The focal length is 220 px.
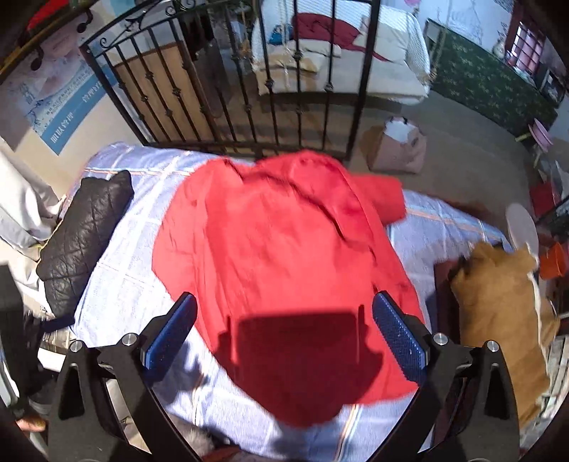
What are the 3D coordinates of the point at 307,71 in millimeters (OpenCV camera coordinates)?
(151, -923, 992)

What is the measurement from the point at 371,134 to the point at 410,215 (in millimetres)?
990

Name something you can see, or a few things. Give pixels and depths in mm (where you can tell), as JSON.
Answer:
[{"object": "bag", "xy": [398, 146], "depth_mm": 906}, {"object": "black iron railing", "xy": [228, 89]}, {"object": "brown garment", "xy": [505, 320]}]

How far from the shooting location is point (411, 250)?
415mm

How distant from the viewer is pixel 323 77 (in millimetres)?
1011

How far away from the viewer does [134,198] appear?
0.52 metres

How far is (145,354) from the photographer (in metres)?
0.06

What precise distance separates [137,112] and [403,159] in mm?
1496

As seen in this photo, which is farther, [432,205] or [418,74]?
[418,74]

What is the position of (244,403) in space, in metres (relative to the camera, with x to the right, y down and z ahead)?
(-0.068, 0.314, 0.304)

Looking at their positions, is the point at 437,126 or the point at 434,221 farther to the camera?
the point at 437,126

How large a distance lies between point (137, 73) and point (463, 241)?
4.751 ft

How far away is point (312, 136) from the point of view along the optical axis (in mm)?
1220

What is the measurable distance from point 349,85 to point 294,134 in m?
0.47

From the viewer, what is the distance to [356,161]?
1.12 m

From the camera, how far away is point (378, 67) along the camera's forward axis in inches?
39.11

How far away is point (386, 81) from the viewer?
3.232 ft
